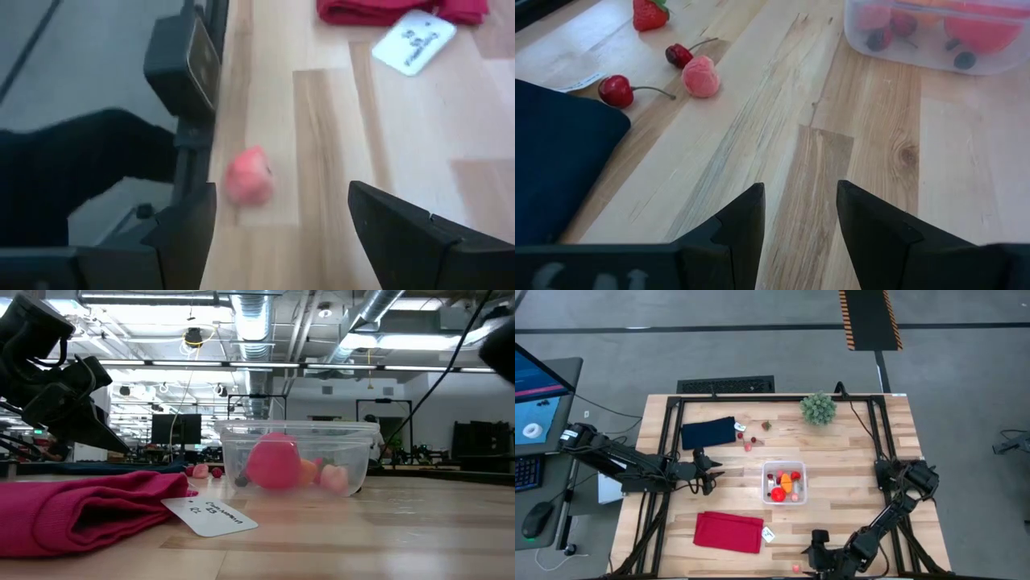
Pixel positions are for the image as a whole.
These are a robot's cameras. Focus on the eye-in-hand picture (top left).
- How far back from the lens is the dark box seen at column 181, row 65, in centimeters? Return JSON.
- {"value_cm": 13.3}
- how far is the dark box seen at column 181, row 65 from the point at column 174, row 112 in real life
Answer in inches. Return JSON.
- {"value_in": 1.5}
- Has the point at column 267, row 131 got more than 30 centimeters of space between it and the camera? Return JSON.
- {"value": false}
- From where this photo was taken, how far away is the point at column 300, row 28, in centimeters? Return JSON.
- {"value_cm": 21.0}
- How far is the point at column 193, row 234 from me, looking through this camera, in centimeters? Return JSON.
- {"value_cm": 7.7}
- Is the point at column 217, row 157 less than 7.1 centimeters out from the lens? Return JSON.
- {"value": false}
